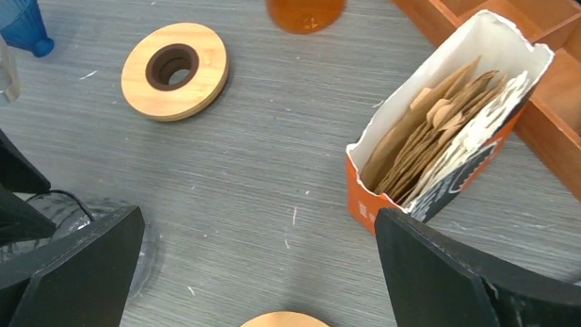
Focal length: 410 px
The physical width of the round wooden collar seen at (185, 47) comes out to 4.7 inches.
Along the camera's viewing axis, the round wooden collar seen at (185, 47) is 17.4 inches out.
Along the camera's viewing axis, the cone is 18.6 inches out.
